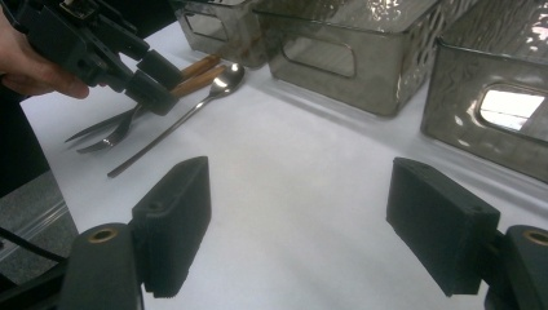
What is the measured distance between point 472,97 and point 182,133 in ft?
0.806

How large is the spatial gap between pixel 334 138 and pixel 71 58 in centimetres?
20.9

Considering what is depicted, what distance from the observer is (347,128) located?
24.3 cm

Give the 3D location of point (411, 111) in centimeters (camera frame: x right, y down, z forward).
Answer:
(11.8, -3.7, 24.0)

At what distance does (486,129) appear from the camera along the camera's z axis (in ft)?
0.582

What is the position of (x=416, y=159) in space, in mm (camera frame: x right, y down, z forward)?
(106, 3, 207)

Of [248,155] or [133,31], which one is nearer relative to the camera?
[248,155]

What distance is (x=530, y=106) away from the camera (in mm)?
151

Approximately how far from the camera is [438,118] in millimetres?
199

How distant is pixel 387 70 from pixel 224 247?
17.4 centimetres

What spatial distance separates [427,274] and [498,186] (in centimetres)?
7.9

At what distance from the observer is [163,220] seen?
65mm

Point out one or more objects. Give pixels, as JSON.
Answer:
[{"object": "clear bins", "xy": [362, 44]}]

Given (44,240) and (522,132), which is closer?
(522,132)

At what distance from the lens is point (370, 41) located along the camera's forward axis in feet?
0.652

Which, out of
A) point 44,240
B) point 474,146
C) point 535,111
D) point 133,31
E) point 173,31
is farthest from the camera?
point 44,240

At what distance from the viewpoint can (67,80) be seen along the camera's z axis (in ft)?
0.749

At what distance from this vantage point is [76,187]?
10.60 inches
